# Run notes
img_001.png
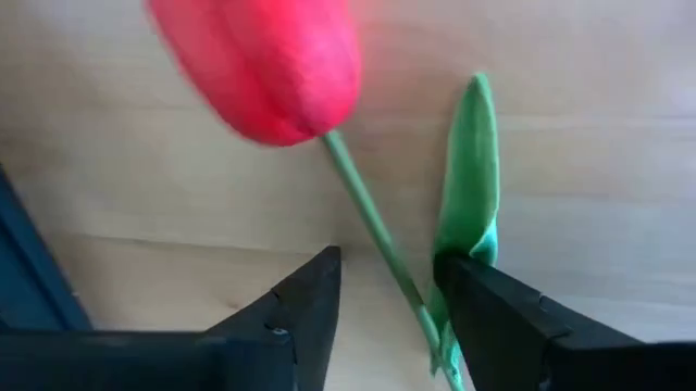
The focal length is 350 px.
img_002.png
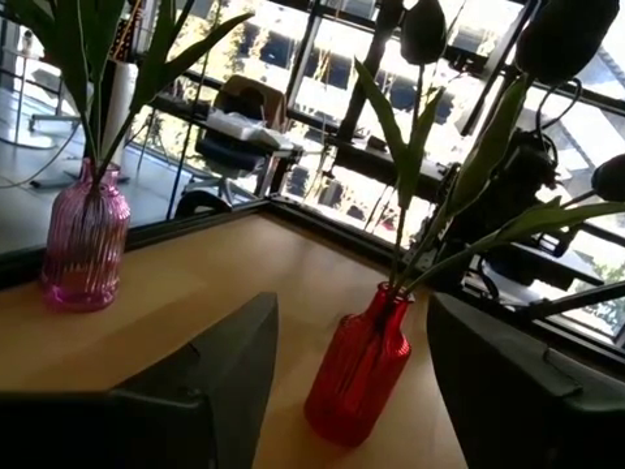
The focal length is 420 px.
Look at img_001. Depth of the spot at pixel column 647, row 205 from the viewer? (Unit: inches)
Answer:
3.2 inches
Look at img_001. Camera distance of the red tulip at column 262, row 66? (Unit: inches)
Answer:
2.8 inches
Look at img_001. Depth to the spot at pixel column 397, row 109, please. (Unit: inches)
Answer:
2.9 inches
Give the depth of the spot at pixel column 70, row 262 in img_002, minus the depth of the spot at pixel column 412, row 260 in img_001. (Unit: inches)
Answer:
10.2 inches
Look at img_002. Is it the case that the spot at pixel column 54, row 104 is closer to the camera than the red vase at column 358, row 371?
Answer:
No
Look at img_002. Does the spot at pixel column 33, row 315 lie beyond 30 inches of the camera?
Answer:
No
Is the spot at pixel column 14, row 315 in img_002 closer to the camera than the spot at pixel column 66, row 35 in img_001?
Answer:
No
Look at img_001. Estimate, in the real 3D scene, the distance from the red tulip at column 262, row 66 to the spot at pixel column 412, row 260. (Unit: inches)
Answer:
2.4 inches
